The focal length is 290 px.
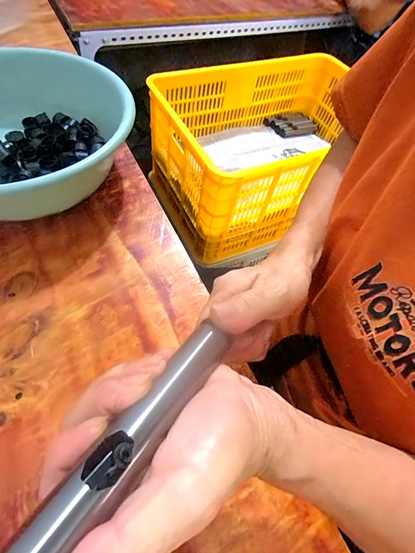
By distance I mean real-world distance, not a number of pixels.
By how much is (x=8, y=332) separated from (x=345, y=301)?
31.7cm

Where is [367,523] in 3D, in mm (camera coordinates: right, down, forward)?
(78, 121, 160)

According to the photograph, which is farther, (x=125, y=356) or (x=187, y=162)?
(x=187, y=162)

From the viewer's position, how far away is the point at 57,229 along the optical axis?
358 millimetres

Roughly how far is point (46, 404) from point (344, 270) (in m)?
0.28

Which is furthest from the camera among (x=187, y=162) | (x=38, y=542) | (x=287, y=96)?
(x=287, y=96)

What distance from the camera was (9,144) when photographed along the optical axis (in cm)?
38.9

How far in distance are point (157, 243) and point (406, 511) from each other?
30.9cm

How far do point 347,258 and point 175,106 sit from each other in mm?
733

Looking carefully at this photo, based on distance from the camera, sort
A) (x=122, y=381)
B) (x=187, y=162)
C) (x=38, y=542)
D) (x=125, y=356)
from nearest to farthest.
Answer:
(x=38, y=542) → (x=122, y=381) → (x=125, y=356) → (x=187, y=162)

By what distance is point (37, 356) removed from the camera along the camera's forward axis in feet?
0.92

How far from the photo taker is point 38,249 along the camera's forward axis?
34.0cm

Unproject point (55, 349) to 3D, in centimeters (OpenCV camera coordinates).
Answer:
(-15.4, 7.2, 28.7)

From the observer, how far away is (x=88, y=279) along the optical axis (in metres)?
0.33

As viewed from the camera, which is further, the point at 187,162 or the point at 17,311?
the point at 187,162

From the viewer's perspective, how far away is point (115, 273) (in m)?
0.34

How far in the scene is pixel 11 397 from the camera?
0.26 metres

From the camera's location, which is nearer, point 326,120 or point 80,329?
point 80,329

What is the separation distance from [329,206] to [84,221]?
0.29 m

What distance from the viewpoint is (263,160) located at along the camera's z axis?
2.895 ft

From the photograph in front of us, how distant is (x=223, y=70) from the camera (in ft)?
2.52

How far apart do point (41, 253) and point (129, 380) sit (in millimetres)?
259

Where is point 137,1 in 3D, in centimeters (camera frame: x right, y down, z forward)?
(-20.6, -81.5, 79.2)
